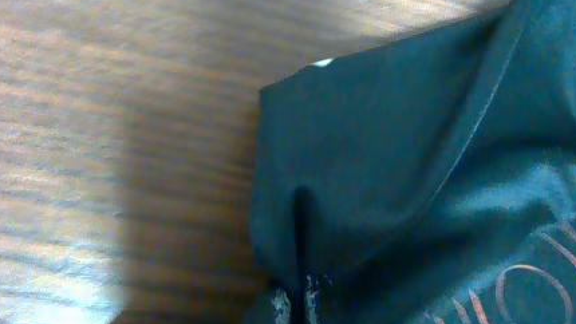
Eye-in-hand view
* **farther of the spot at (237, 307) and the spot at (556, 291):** The spot at (556, 291).
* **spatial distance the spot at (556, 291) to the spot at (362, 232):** 0.089 metres.
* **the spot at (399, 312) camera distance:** 0.161 metres.
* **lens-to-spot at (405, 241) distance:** 0.164 metres.
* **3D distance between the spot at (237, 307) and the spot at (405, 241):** 0.065 metres.
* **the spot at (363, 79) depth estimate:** 0.169 metres.
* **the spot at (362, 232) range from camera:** 0.161 metres.
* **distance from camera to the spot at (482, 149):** 0.176 metres.
